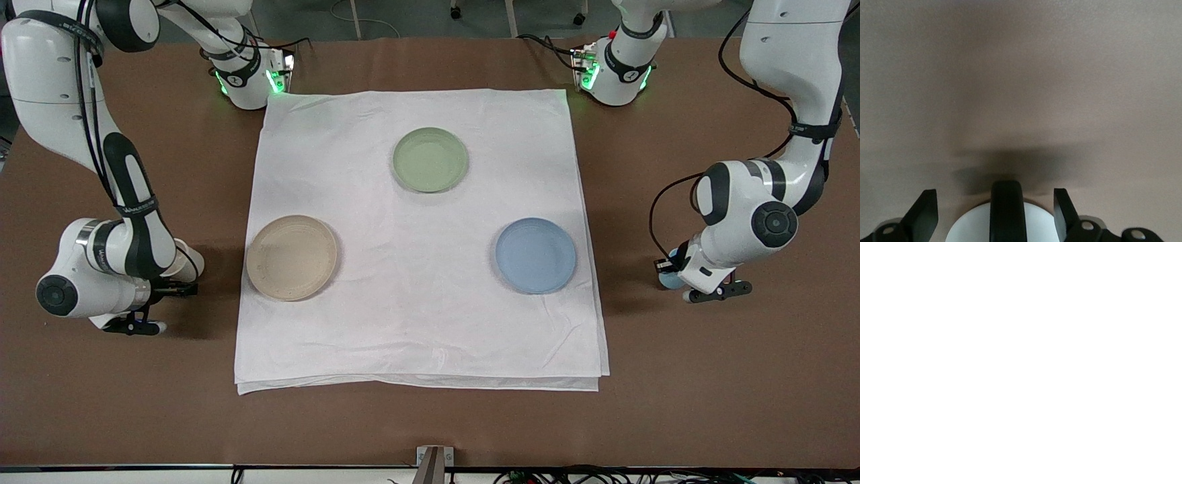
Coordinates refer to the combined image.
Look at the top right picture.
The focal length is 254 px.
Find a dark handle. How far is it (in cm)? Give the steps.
Pixel: (1009, 222)
Endpoints: (990, 222), (1025, 220)
Span in the image = √((1025 − 990)² + (222 − 220)²) = 35 px
Physical span ≈ 1.7 cm
Distance from the camera = focal length × physical span / span in the image = 254 × 1.7 / 35 = 12.3 cm
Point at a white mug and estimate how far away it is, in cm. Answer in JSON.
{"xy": [965, 235], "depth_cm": 15.4}
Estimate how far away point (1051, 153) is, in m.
0.165
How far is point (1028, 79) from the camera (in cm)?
14.5
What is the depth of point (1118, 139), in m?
0.162
